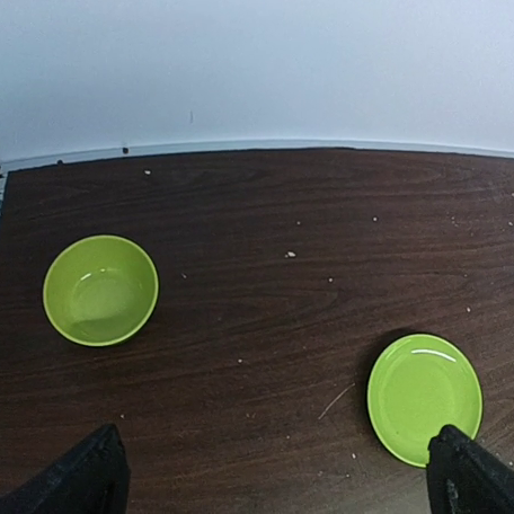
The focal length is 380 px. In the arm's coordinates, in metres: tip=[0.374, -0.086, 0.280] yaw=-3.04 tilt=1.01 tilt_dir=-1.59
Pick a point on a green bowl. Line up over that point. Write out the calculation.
Green bowl: pixel (100, 290)
Going straight down, the gripper lands at: (223, 467)
Error right in the image ≈ -0.139 m
Error up in the image ≈ 0.161 m
Image right, in the arm's axes = (cos(yaw), sin(yaw)) = (cos(-3.04), sin(-3.04)) = (-0.995, -0.101)
Image up, in the arm's axes = (-sin(yaw), cos(yaw)) = (0.101, -0.995)
Move = error right × image right + error up × image up = -0.139 × (-0.995, -0.101) + 0.161 × (0.101, -0.995) = (0.155, -0.146) m
New position = tip + move = (0.374, -0.086) + (0.155, -0.146) = (0.529, -0.232) m
Length of the move = √(0.155² + (-0.146)²) = 0.213 m
Lined up before moving (within 0.02 m)? 0.213 ≥ 0.02, so no
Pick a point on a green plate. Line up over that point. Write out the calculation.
Green plate: pixel (424, 397)
Going straight down, the gripper lands at: (223, 467)
Error right in the image ≈ 0.217 m
Error up in the image ≈ 0.070 m
Image right, in the arm's axes = (cos(yaw), sin(yaw)) = (cos(-3.04), sin(-3.04)) = (-0.995, -0.101)
Image up, in the arm's axes = (-sin(yaw), cos(yaw)) = (0.101, -0.995)
Move = error right × image right + error up × image up = 0.217 × (-0.995, -0.101) + 0.070 × (0.101, -0.995) = (-0.209, -0.092) m
New position = tip + move = (0.374, -0.086) + (-0.209, -0.092) = (0.165, -0.178) m
Length of the move = √((-0.209)² + (-0.092)²) = 0.228 m
Lined up before moving (within 0.02 m)? 0.228 ≥ 0.02, so no
